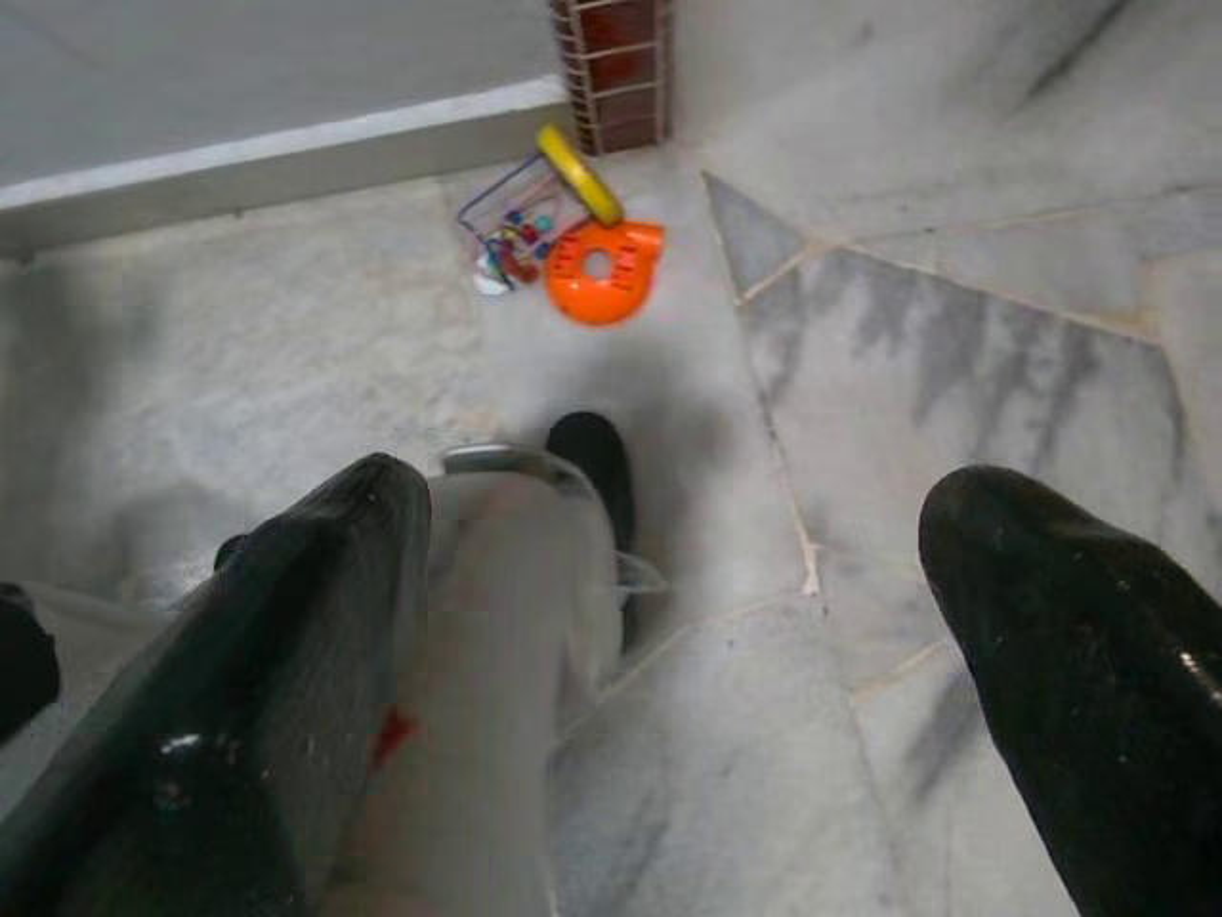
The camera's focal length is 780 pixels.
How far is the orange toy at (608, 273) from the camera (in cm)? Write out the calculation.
Real span ≈ 8.5 cm
Edges: (547, 273), (652, 273)
Apparent span = 652 - 547 = 105 px
Depth = focal length · real span / apparent span = 780 · 8.5 / 105 = 63.1 cm
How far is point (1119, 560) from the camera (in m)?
0.07
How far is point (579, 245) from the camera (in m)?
0.62
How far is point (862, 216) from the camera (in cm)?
63.6
